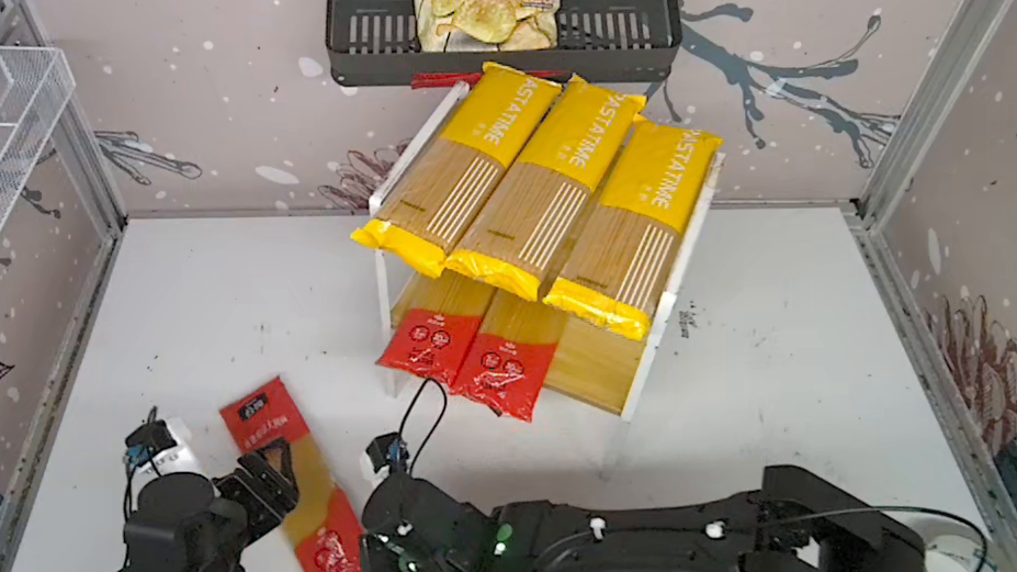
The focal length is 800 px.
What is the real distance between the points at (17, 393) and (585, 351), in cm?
72.7
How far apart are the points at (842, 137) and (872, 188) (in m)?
0.112
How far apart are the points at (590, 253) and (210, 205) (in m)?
0.757
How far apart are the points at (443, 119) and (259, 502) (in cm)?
42.2
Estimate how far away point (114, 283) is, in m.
1.180
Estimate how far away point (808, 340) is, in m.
1.083
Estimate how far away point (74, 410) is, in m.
1.034
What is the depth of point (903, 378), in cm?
104.9
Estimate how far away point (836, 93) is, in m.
1.120
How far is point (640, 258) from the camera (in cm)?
70.1
